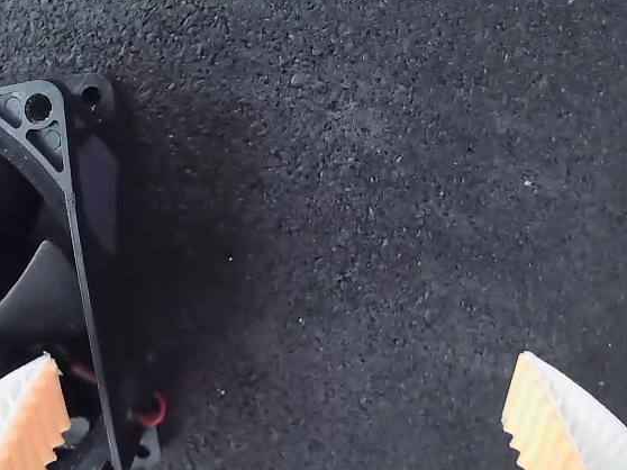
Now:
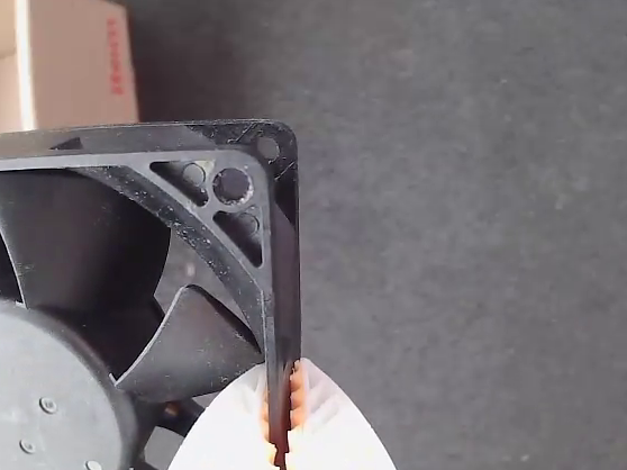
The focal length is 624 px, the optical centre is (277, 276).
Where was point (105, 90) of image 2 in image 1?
out of view
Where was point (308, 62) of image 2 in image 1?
out of view
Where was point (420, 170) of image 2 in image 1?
out of view
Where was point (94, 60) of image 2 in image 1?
out of view
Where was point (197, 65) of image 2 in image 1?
out of view
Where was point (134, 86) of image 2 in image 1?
out of view
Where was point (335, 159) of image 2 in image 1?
out of view
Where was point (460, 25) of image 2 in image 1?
out of view
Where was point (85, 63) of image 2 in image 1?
out of view
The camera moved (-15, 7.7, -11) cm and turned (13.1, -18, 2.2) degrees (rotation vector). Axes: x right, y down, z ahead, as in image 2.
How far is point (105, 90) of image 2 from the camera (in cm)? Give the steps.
Same point in image 1: out of view, so can't triangulate
Depth by eye: about 27.6 cm
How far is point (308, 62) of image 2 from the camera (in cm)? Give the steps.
Same point in image 1: out of view, so can't triangulate
Depth by eye: about 28.1 cm
